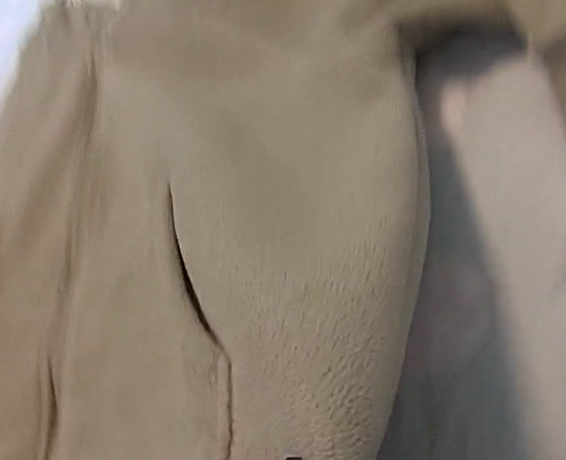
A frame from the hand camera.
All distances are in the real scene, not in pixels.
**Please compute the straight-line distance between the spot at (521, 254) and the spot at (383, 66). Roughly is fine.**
14 centimetres.

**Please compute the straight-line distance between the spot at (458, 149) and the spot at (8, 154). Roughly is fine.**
40 centimetres.

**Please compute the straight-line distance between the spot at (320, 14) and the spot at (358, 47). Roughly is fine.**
7 centimetres.

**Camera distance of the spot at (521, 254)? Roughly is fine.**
33 centimetres.

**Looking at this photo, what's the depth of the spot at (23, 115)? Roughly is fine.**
55 centimetres.

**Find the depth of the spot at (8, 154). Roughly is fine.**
54 centimetres.

